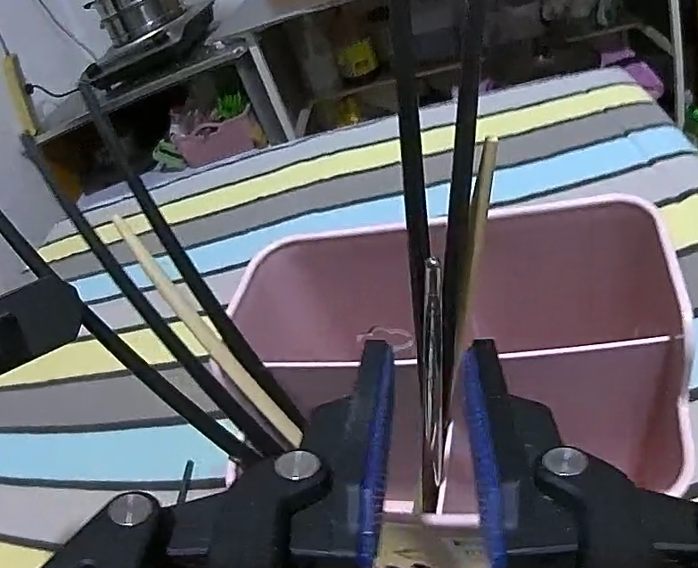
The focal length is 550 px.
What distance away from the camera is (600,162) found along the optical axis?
1.323ft

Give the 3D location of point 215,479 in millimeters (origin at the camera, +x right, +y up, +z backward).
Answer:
(-83, -119, -312)

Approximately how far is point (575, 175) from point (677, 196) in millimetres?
89

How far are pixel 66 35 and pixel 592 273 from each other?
186.2cm

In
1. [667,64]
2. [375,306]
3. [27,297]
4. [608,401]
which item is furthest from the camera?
[667,64]

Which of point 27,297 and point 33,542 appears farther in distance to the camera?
point 33,542

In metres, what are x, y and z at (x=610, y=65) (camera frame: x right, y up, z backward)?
(0.637, 0.532, -1.163)

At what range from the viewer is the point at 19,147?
130.3 cm

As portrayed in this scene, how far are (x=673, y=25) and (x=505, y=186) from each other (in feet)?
3.336

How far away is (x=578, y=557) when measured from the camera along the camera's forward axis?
0.204ft

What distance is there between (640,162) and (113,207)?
613 mm

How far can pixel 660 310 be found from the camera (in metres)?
0.149

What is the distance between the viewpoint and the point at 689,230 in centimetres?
31.1

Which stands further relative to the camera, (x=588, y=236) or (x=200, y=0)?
(x=200, y=0)

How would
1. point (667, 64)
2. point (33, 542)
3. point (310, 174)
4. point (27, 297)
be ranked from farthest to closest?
point (667, 64), point (310, 174), point (33, 542), point (27, 297)

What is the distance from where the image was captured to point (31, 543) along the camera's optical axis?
31.5 cm

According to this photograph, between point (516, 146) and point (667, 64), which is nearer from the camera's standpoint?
point (516, 146)

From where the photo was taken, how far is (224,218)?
1.776 ft

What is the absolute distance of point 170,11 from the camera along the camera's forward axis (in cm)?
126.4

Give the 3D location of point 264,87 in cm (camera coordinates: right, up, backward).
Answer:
(-20.8, 45.4, -122.7)

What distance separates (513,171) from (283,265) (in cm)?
28.6

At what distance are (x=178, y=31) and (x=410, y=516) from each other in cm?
130.5

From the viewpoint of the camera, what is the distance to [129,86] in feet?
4.052
